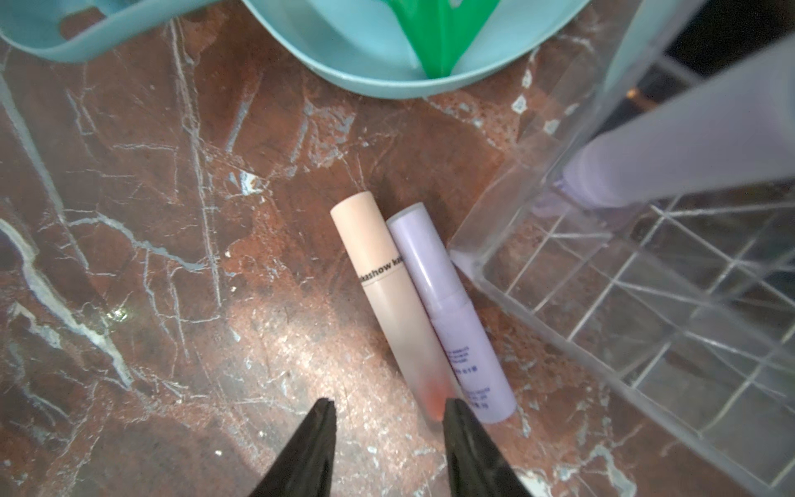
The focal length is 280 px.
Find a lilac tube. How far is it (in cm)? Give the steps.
Position in the image: (420, 247)
Opposite edges: (432, 324), (473, 305)
Size in the image = sqrt((473 - 432)^2 + (324 - 305)^2) = 45 px
Actual size ≈ 1.7 cm
Distance = focal length * actual size / size in the image = 280 * 1.7 / 45 = 10.6 cm
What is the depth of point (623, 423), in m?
0.112
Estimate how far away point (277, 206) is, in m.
0.128
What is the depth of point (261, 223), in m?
0.129
